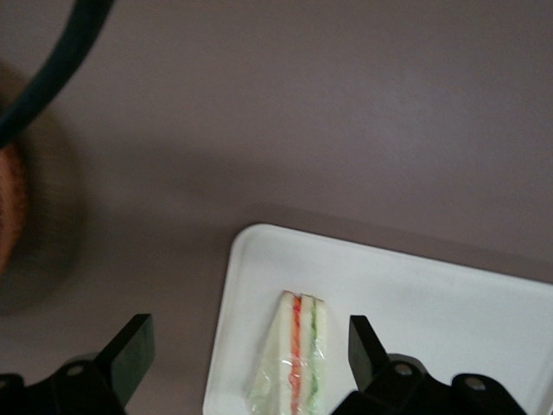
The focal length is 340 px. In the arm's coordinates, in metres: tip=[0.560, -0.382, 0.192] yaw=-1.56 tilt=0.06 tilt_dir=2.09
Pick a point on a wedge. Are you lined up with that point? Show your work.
Wedge: at (292, 367)
Where the gripper would land: (275, 227)
Gap right in the picture ≈ 0.017 m
Gap up in the picture ≈ -0.125 m
Picture right, in the arm's axes = (cos(yaw), sin(yaw)) = (cos(-1.56), sin(-1.56)) = (0.011, -1.000)
Picture up, in the arm's axes = (-sin(yaw), cos(yaw)) = (1.000, 0.011)
Move = gap right × picture right + gap up × picture up = 0.017 × (0.011, -1.000) + (-0.125) × (1.000, 0.011) = (-0.125, -0.018) m
Target = tip + move = (0.560, -0.382) + (-0.125, -0.018) = (0.435, -0.400) m
Length of the move = √((-0.125)² + (-0.018)²) = 0.126 m
Lined up (within 0.02 m)? 0.126 ≥ 0.02, so no
